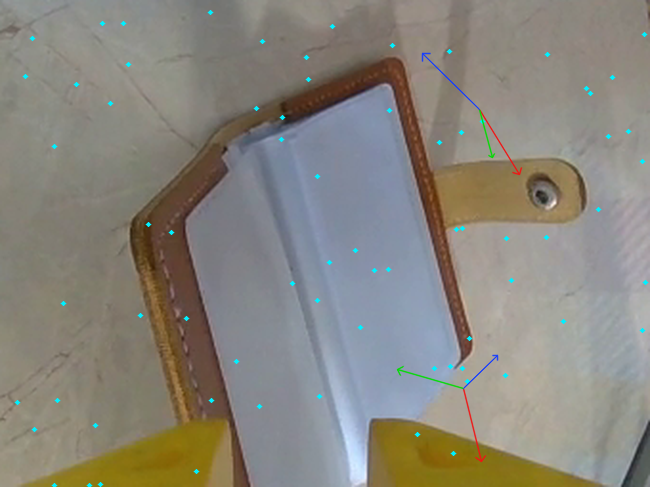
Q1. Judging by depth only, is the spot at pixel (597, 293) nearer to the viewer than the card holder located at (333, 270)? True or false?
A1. False.

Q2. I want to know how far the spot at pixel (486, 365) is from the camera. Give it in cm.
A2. 28.9 cm.

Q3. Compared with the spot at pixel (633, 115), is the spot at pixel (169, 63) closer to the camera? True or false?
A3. True.

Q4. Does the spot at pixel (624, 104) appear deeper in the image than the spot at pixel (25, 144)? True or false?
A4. True.

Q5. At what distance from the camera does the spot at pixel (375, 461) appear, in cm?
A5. 8.9 cm.

